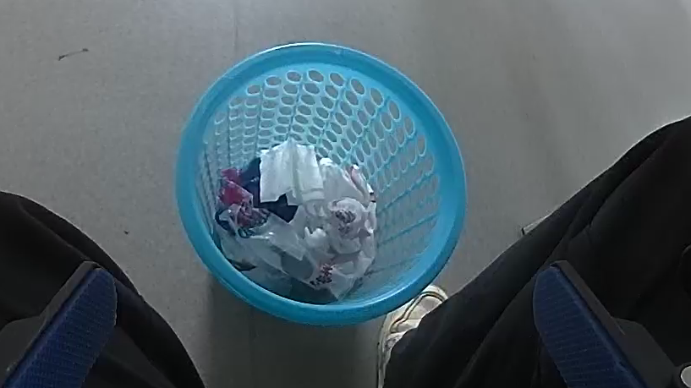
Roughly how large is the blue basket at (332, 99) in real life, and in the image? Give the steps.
Real size ≈ 26.7 cm
Edge pixels: (189, 119), (452, 251)
Apparent size = sqrt((452 - 189)^2 + (251 - 119)^2) = 294 px
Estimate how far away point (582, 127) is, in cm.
90.5
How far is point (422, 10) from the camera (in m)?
0.937
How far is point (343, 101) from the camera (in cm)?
57.8
